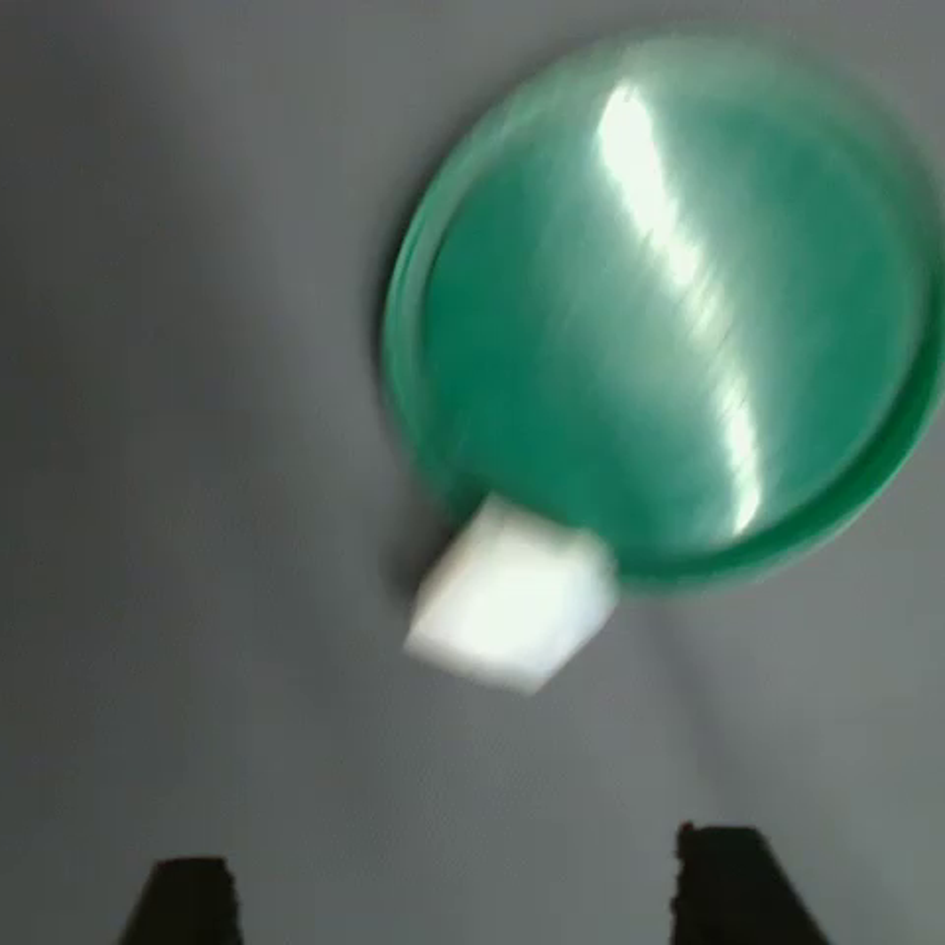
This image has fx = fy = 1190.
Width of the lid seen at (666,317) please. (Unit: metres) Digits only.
0.088
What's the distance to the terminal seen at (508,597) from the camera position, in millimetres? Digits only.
185
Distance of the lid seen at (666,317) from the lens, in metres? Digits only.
0.184
